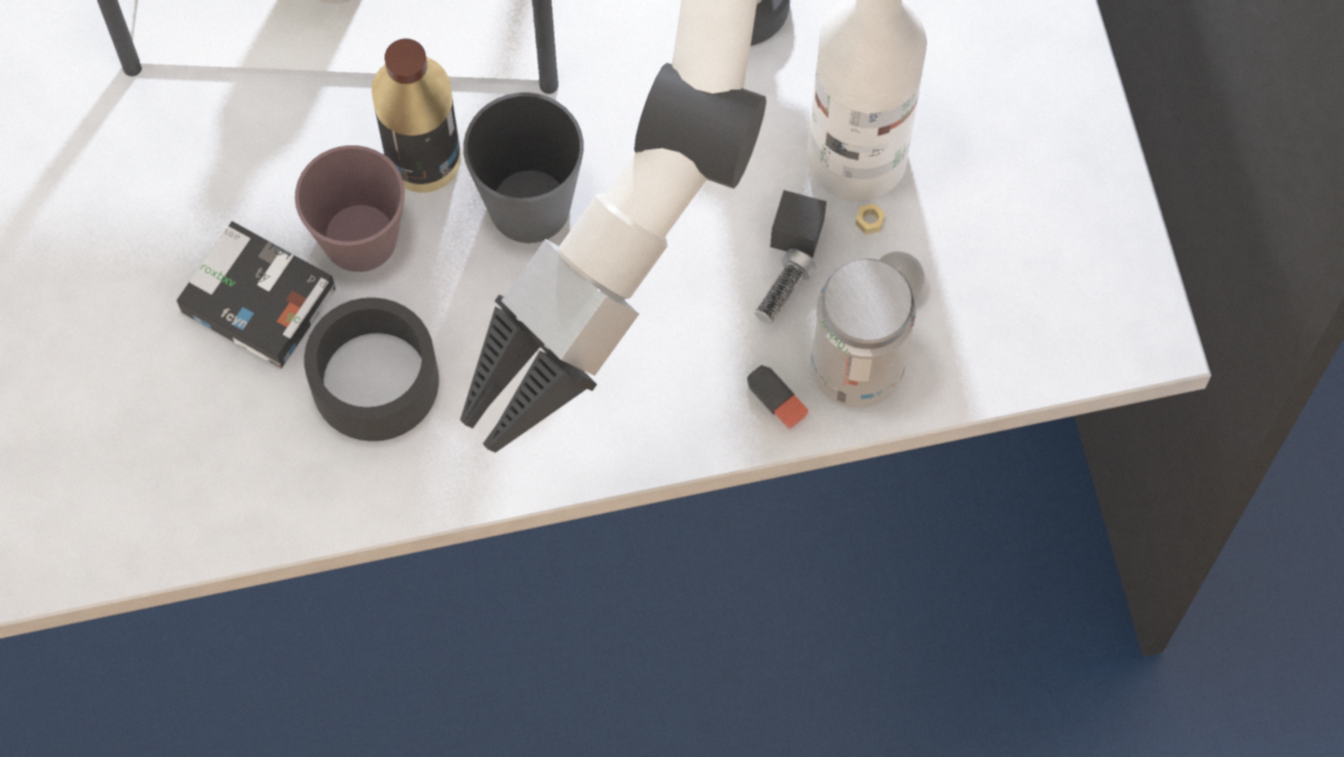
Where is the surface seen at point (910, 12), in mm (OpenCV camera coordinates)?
(165, -253, 2033)

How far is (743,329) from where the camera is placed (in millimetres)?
2179

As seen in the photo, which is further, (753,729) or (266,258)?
(753,729)

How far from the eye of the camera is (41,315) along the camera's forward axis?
2.18 meters

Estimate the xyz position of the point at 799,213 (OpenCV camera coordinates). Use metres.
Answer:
(0.094, -0.122, 2.176)

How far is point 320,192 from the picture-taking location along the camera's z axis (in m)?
2.17

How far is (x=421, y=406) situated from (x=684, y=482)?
199 millimetres

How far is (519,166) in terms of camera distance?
2.21 meters

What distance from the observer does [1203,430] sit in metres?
2.49

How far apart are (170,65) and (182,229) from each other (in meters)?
0.14

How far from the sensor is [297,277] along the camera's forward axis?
2.17 m

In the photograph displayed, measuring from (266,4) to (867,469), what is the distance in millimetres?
950

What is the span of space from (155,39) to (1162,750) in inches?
48.69

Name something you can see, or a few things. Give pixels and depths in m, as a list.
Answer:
- cup (351, 206): 2.210 m
- cube (798, 223): 2.174 m

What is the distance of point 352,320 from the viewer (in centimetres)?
214.6

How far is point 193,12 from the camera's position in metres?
2.26

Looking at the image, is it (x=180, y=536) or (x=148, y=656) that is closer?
(x=180, y=536)

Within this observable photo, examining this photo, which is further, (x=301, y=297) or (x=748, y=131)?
(x=301, y=297)
